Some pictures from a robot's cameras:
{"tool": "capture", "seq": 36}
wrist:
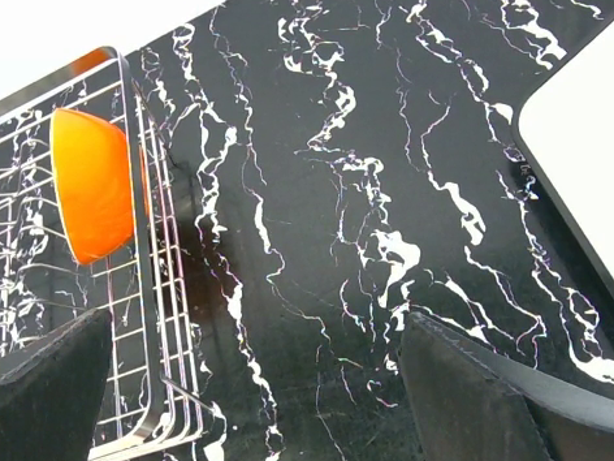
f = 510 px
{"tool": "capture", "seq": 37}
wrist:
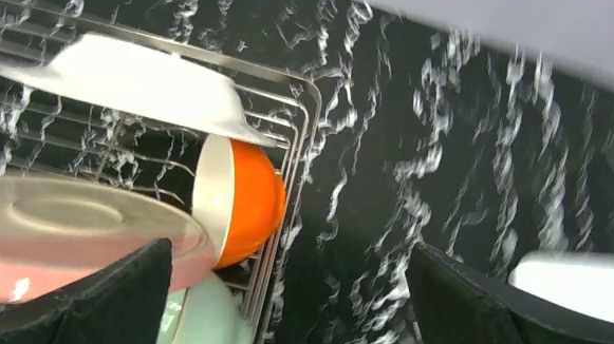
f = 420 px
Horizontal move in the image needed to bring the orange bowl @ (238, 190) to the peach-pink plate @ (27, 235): left.
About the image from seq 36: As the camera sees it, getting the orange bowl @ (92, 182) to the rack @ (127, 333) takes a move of 0.3 cm to the right, 11.1 cm down and 7.6 cm forward.
